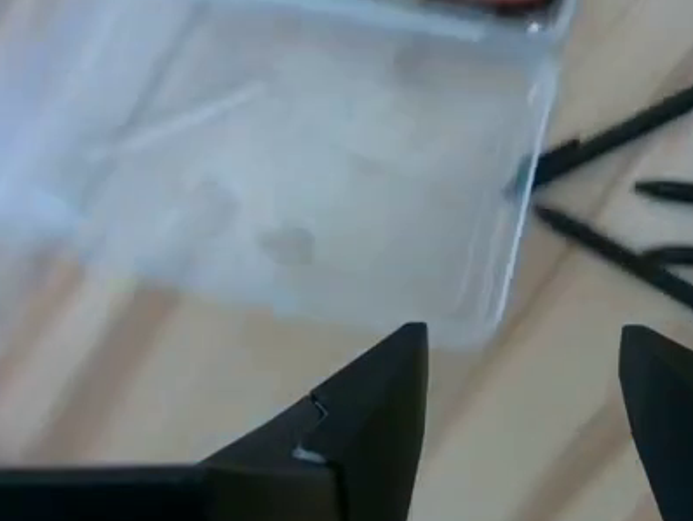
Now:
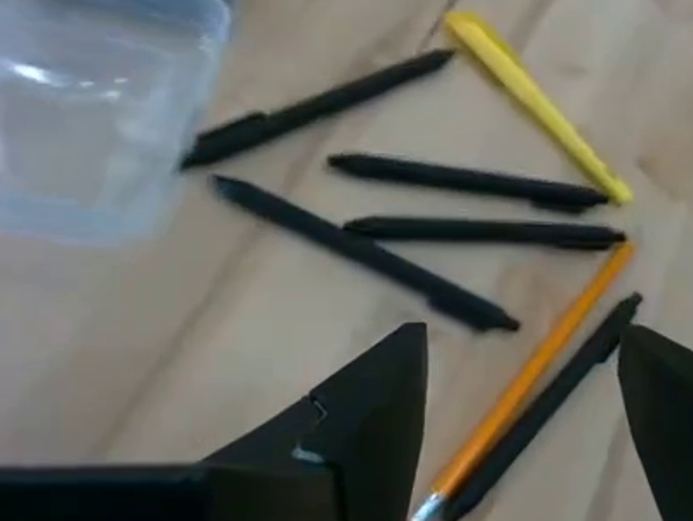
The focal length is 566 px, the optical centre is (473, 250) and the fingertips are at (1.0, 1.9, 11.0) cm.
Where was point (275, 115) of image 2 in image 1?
[587, 143]
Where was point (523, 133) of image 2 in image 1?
out of view
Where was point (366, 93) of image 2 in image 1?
[682, 108]
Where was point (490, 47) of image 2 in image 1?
out of view
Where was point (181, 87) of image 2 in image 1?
[510, 144]
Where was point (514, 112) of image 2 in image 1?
out of view
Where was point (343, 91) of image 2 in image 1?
[658, 110]
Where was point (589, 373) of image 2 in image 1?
out of view
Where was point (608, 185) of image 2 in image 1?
out of view
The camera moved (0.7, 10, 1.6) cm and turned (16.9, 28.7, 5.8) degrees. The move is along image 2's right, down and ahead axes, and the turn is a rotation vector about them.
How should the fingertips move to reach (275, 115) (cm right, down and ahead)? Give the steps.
In image 1: (587, 143)
Lens distortion: small
Corrected for the turn = (587, 143) rotated by (-16.9, -28.7, -5.8) degrees = (292, 318)
Shift in y = 318 − 115 = 203 px
Pixels from centre = 318 − 250 = 68 px
Depth = (focal length × move down − pixels from centre × move ahead) ÷ shift = (566 × 10 − 68 × 1.6) ÷ 203 = (5660 − 108.8) ÷ 203 = 5551.2 ÷ 203 = 27.3 cm
Right of the camera = (x − centre x) × depth ÷ focal length = (275 − 473) × 27.3 ÷ 566 = -9.6 cm
Down from the camera = (y − centre y) × depth ÷ focal length = (115 − 250) × 27.3 ÷ 566 = -6.5 cm
From the fingertips = (right, down, depth) − fingertips = (-9.6, -6.5, 27.3) − (1.0, 1.9, 11.0) = (-10.6, -8.4, 16.3) cm
Is that point where the fingertips would close? no
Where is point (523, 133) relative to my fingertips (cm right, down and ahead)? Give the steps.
In image 1: out of view, so can't triangulate
Depth by eye ≈ 34.6 cm
Right of the camera = (x − centre x) × depth ÷ focal length = (523 − 473) × 34.6 ÷ 566 = 3.1 cm
Down from the camera = (y − centre y) × depth ÷ focal length = (133 − 250) × 34.6 ÷ 566 = -7.2 cm
From the fingertips = (right, down, depth) − fingertips = (3.1, -7.2, 34.6) − (1.0, 1.9, 11.0) = (2.1, -9.1, 23.6) cm
Is that point where the fingertips would close? no
